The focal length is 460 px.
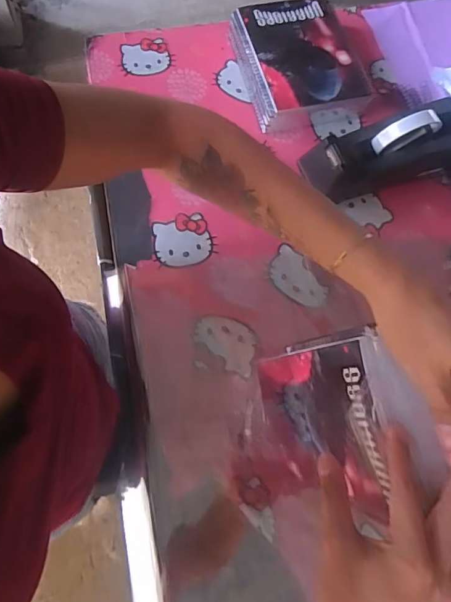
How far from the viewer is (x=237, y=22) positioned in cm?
65.2

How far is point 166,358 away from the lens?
60.5 centimetres

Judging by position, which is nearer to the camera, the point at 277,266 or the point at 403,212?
the point at 277,266

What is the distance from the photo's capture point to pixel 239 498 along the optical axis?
0.582m

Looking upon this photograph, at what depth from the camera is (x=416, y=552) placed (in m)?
0.374

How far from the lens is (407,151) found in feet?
2.046

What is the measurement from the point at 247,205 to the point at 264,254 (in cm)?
25.0

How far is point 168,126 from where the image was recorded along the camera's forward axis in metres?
0.347

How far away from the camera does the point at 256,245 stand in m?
0.636

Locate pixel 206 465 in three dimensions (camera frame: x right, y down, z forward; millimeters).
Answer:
(-29, 177, 582)

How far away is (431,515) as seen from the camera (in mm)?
403

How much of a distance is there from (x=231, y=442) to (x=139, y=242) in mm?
264

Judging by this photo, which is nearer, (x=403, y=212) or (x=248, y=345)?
(x=248, y=345)

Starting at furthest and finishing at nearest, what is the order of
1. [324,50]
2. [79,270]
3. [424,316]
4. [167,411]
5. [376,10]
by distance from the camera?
1. [79,270]
2. [376,10]
3. [324,50]
4. [167,411]
5. [424,316]

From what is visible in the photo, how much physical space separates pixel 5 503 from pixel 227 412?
35.6 cm

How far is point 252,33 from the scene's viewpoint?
0.651 metres

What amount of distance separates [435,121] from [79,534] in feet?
4.403

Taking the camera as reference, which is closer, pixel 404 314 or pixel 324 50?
pixel 404 314

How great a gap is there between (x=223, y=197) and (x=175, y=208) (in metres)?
0.245

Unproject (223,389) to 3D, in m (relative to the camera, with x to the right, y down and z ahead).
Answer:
(-0.009, 0.098, 0.602)

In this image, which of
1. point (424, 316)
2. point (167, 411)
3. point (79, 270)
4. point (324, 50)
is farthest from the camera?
point (79, 270)

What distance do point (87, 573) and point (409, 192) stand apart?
4.157ft

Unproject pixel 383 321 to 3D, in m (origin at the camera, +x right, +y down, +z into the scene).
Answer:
(0.114, 0.008, 0.384)
